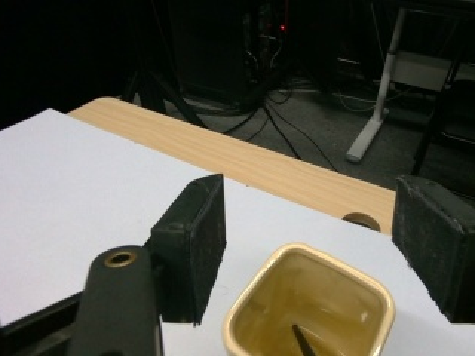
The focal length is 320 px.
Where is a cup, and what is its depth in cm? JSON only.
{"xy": [310, 312], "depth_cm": 25.4}
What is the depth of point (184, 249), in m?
0.07
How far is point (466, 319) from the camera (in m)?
0.07
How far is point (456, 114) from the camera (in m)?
0.98
